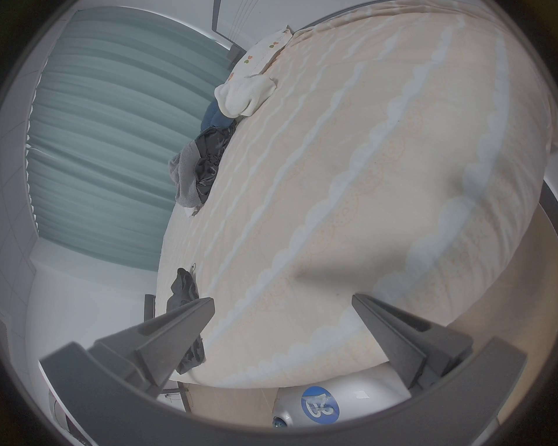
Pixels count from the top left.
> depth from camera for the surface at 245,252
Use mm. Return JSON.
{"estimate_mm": 190}
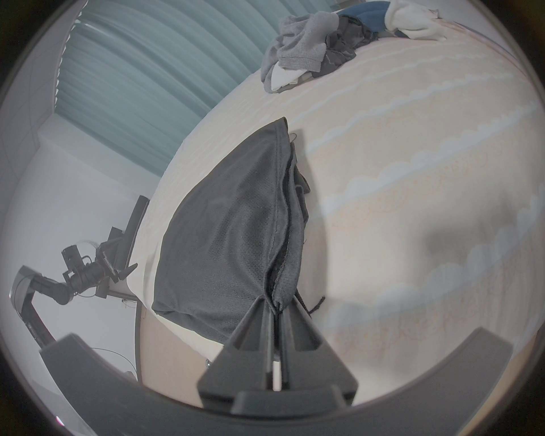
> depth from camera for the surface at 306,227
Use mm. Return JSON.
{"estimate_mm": 111}
